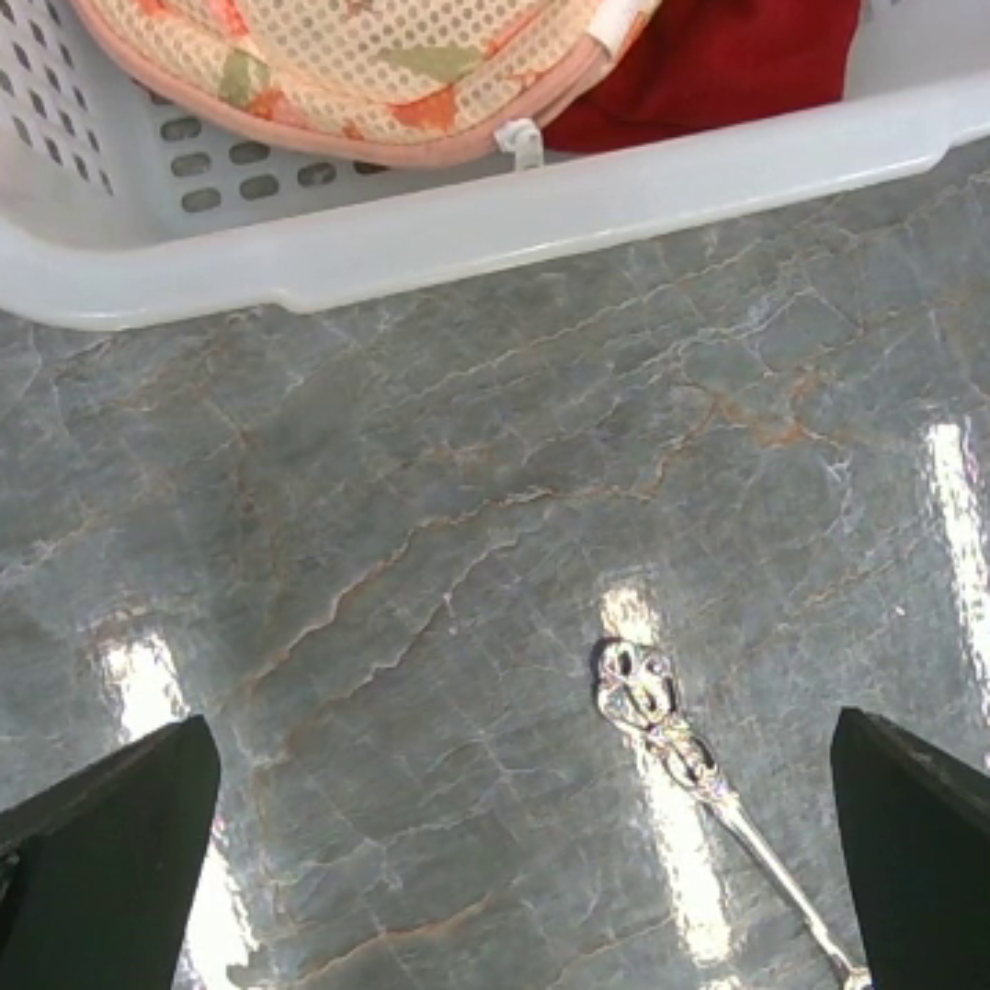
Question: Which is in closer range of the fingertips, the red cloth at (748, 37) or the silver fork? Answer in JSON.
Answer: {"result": "silver fork"}

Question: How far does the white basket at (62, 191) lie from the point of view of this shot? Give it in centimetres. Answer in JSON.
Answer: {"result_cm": 23}

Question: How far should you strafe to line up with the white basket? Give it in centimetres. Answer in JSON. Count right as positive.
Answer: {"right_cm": -10}

